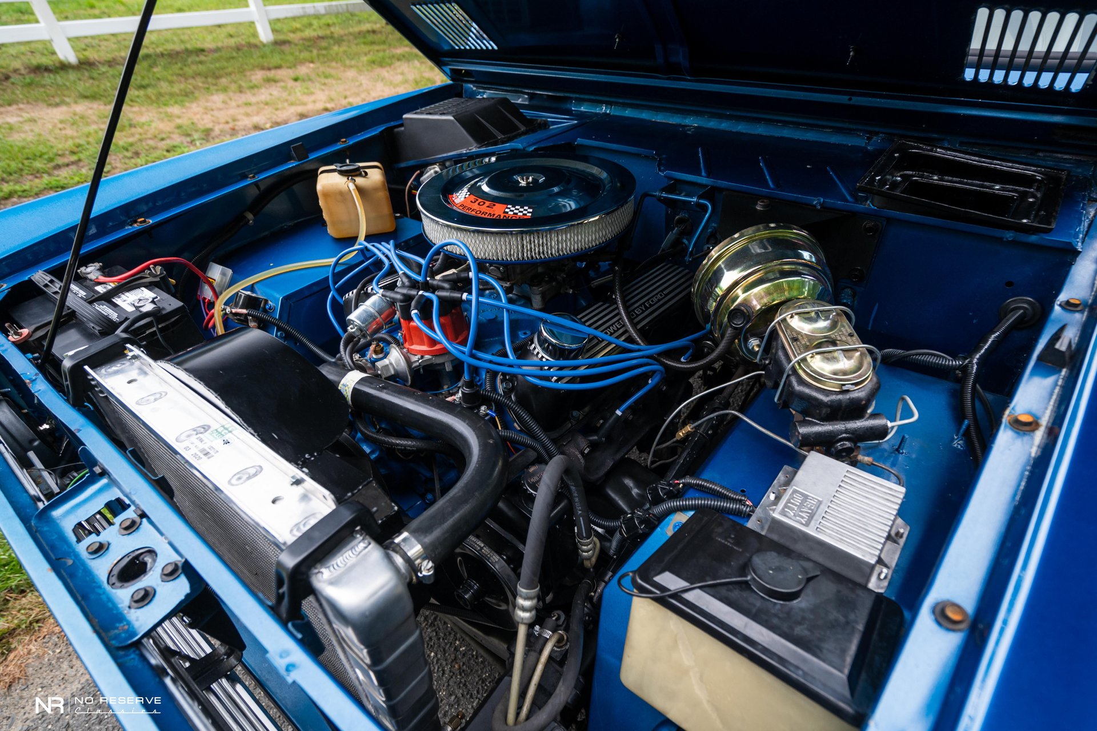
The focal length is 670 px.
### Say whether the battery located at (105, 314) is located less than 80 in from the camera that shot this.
yes

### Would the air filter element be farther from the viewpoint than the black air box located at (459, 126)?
no

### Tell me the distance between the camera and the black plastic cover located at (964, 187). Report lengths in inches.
about 40.3 in

